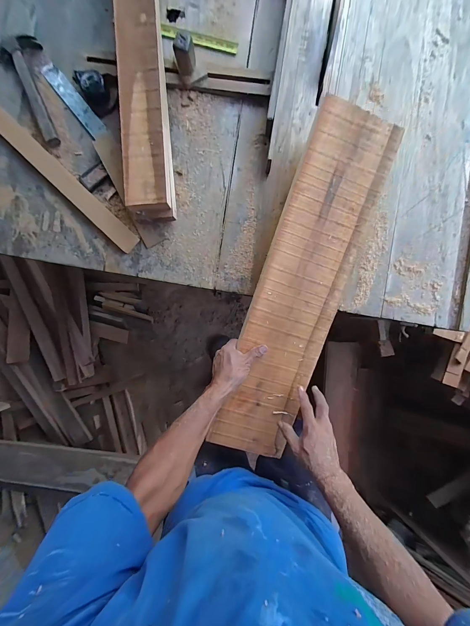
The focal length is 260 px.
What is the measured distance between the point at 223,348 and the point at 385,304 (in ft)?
1.232

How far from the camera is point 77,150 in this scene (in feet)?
2.025

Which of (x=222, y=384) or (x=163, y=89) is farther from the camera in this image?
(x=163, y=89)

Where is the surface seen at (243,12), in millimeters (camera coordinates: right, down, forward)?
(19, -700, 615)

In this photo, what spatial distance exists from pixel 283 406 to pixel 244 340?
176 millimetres

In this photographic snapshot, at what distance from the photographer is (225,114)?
23.99 inches

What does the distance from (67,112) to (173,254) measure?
16.33 inches

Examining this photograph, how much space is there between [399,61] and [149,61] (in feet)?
1.842

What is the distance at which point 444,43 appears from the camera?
0.611 meters

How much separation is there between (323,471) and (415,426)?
39.44 inches

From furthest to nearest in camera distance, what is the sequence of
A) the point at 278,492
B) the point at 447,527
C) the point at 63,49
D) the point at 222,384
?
the point at 447,527
the point at 63,49
the point at 278,492
the point at 222,384

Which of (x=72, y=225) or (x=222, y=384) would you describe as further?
(x=72, y=225)

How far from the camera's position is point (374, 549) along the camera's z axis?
1.243 feet

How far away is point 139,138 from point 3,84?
423mm

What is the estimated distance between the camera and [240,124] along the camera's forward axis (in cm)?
60.8

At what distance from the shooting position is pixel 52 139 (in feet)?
1.939

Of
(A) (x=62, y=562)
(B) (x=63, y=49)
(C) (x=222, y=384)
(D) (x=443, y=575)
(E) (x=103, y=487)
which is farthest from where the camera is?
(D) (x=443, y=575)

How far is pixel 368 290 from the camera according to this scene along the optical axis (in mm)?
593

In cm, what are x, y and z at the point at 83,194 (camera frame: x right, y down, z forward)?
(-34.5, -27.1, 60.2)

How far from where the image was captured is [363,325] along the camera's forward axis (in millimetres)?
1020

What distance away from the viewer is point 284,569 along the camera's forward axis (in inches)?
9.69

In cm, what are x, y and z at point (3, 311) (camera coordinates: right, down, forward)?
(-98.7, -0.8, 112.5)

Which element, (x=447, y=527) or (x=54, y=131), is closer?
(x=54, y=131)
